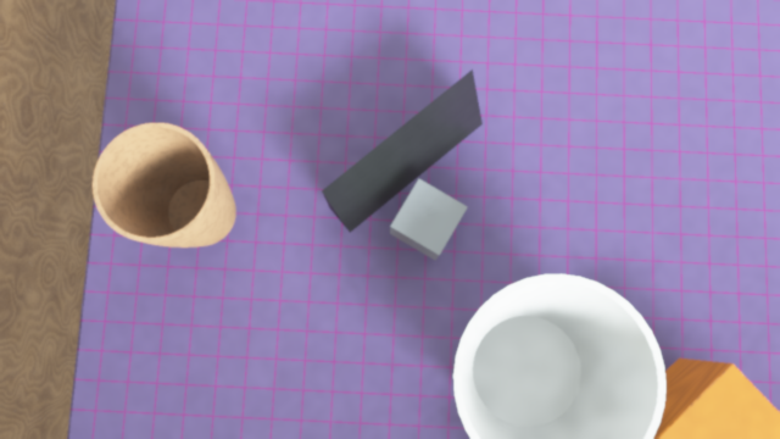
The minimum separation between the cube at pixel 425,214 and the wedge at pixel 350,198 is 5 millimetres.
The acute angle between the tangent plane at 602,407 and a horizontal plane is 79 deg.
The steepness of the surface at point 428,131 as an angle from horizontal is 70 deg.
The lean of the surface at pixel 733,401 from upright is 90 deg.
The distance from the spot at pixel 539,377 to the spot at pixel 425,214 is 107 millimetres.
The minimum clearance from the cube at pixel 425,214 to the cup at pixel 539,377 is 38 millimetres.
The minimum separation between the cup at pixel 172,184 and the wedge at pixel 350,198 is 46 millimetres.
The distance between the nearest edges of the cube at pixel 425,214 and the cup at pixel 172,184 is 82 millimetres.
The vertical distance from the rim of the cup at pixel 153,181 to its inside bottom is 80 millimetres.
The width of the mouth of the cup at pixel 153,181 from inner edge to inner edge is 49 millimetres.
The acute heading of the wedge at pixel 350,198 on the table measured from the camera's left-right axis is 40 deg.
